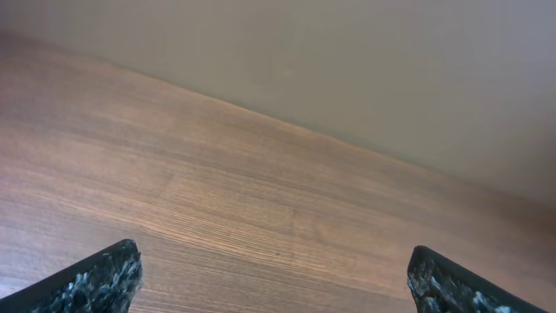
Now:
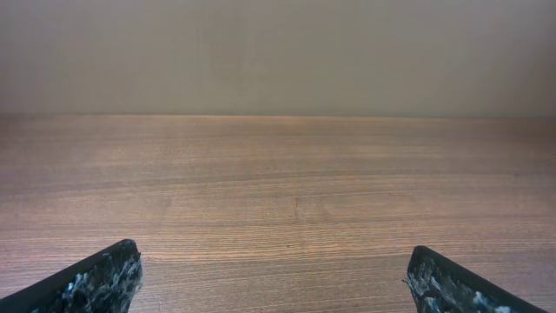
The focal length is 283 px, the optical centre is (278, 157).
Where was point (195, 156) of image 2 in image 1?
[206, 139]
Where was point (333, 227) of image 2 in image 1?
[323, 248]
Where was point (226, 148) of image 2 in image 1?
[236, 140]
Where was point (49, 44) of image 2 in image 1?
out of view
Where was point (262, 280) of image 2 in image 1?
[247, 280]
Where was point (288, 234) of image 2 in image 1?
[280, 242]
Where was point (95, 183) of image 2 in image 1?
[102, 135]
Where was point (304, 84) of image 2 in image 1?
[325, 103]
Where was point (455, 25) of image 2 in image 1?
[480, 94]
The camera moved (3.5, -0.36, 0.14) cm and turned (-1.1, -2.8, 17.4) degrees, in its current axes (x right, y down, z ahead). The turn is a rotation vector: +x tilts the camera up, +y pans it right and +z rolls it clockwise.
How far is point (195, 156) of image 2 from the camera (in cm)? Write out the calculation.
Match in image 1: (206, 139)
Lens distortion: small
Corrected for the turn = (206, 139) rotated by (1.1, 2.8, -17.4) degrees = (217, 154)
Parallax in x = 217 - 195 = 22 px
Pixels from centre = 217 - 278 = -61 px
Depth = (focal length × move right - pixels from centre × move ahead) / parallax = (283 × 3.5 - (-61) × 0.14) / 22 = (990.5 - (-8.54)) / 22 = 999.04 / 22 = 45.4 cm
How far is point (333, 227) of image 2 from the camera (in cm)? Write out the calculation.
Match in image 1: (323, 248)
Lens distortion: small
Corrected for the turn = (323, 248) rotated by (1.1, 2.8, -17.4) degrees = (361, 223)
Parallax in x = 361 - 333 = 28 px
Pixels from centre = 361 - 278 = 83 px
Depth = (focal length × move right - pixels from centre × move ahead) / parallax = (283 × 3.5 - 83 × 0.14) / 28 = (990.5 - 11.62) / 28 = 978.88 / 28 = 35.0 cm
